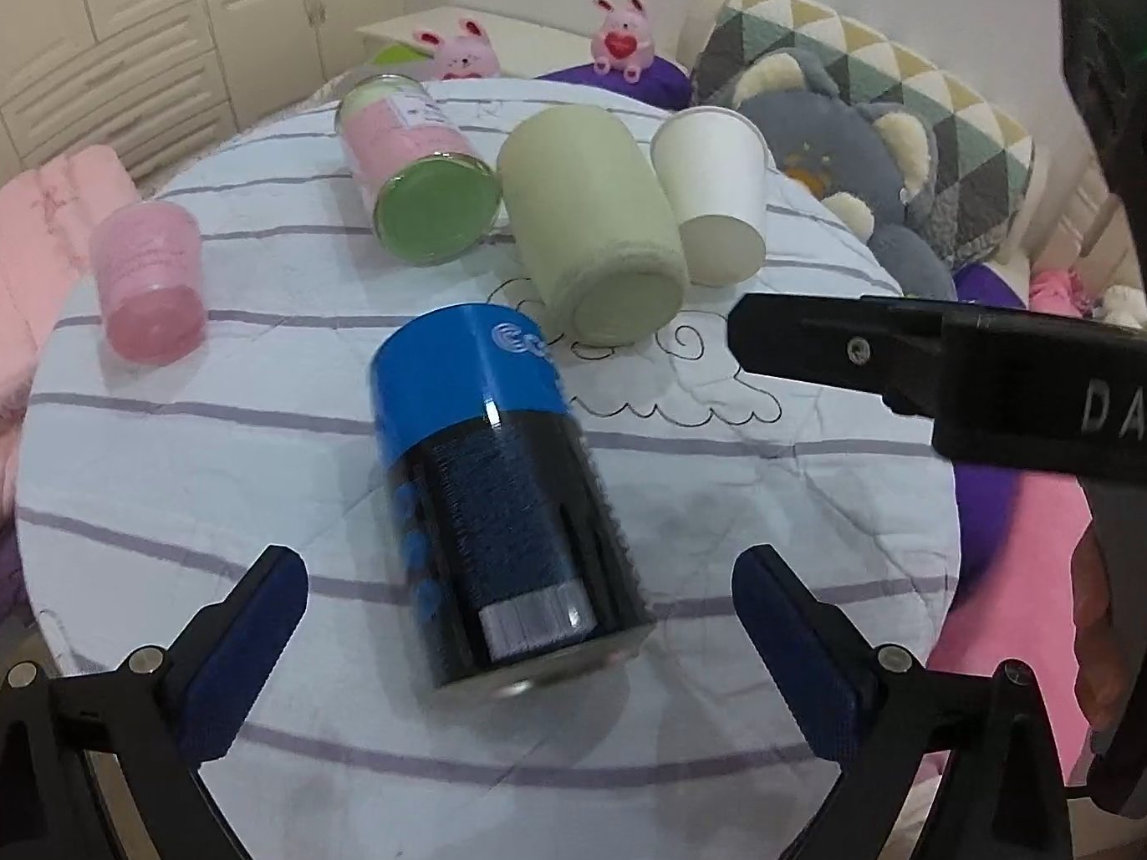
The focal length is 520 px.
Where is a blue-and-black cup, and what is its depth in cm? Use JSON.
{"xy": [503, 488], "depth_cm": 12.4}
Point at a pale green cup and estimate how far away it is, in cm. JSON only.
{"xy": [595, 229], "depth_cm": 19.0}
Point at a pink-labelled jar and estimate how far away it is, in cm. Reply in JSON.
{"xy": [420, 187], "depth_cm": 22.1}
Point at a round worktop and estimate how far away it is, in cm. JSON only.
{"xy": [821, 521], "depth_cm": 17.9}
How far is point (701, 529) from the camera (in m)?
0.18
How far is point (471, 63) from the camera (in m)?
0.57
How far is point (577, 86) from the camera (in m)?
0.40
